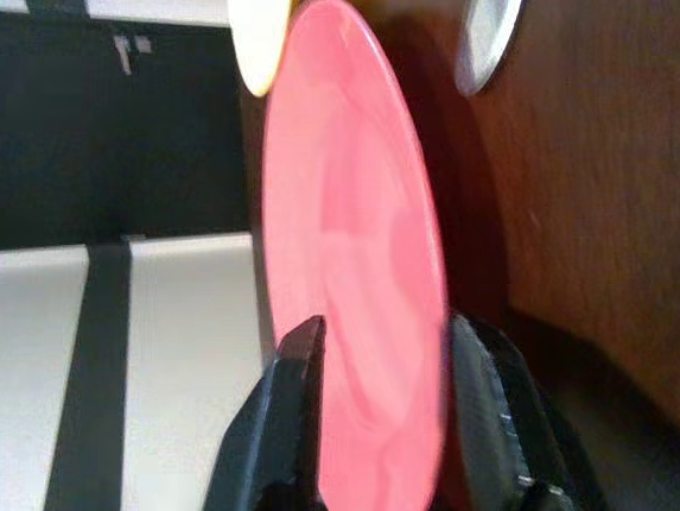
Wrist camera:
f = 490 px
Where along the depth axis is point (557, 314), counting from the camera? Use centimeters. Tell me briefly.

10.0 centimetres from the camera.

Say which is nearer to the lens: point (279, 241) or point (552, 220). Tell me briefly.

Point (552, 220), I think.

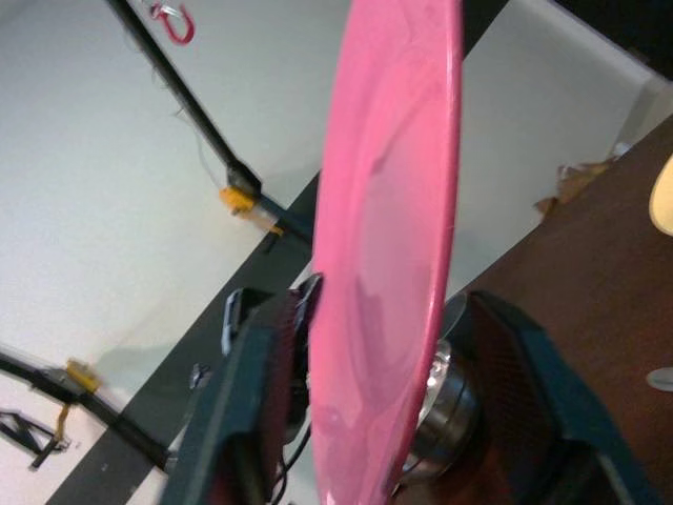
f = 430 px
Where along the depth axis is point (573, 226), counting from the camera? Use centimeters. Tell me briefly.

55.9 centimetres from the camera.

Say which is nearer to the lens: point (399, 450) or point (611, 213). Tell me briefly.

Point (399, 450), I think.

